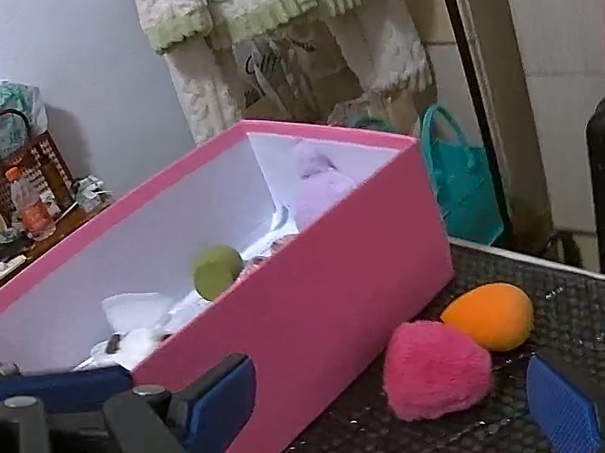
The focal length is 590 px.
If I poke the smooth orange egg-shaped sponge on its right side, will it slide toward the centre of the photo?
yes
Horizontally speaking, is the green ball between the shaggy magenta pom-pom and the right edge of the image?
no
To correct an aim that landed on the green ball when the shaggy magenta pom-pom was the target, which way in the image should it move, left or right?
right
Pushing a blind up over this picture from the bottom, which disappears first: the green ball or the shaggy magenta pom-pom?
the shaggy magenta pom-pom
Compared with the green ball, does the shaggy magenta pom-pom need the focus ring turned more toward infinity?
no
